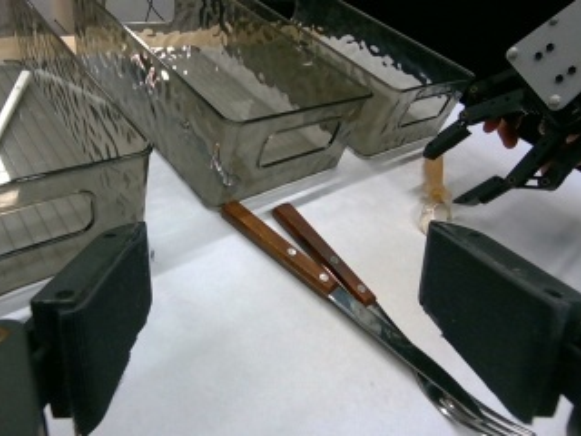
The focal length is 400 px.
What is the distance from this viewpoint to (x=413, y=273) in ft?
1.00

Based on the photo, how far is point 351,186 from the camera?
0.36 metres

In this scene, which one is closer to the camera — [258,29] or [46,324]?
[46,324]

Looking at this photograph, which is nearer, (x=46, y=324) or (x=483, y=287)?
(x=46, y=324)

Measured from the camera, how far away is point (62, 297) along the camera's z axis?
6.3 cm

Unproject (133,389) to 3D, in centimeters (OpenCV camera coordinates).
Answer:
(-7.6, 8.4, 18.5)

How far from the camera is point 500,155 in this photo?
504 mm

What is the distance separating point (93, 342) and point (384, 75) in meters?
0.52

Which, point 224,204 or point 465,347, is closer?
point 465,347

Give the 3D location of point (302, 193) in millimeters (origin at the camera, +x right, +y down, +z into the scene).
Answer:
(9, -21, 336)

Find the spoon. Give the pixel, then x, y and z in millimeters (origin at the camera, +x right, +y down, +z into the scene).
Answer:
(436,193), at (133, -23, 374)

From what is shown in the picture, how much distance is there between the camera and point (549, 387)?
0.236ft

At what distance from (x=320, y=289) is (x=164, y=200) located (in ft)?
0.42

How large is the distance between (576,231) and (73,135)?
48.4 cm

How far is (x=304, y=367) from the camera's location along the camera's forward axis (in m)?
0.22

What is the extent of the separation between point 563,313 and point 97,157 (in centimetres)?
27.8

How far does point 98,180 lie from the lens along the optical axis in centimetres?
18.6

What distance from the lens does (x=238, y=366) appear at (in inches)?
8.31
